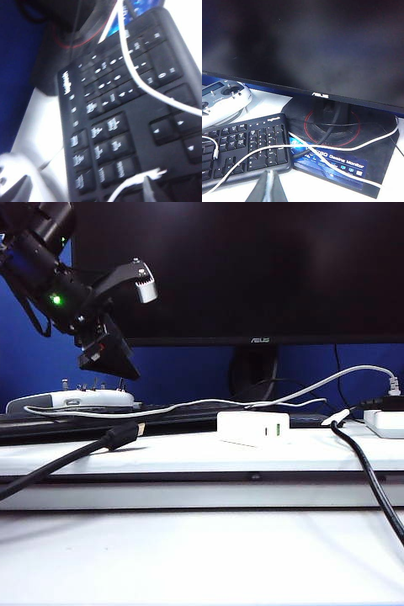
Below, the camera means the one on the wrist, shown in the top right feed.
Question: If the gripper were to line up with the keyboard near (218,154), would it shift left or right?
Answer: Left

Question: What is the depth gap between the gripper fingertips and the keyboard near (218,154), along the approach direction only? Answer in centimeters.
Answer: About 23.3 centimeters

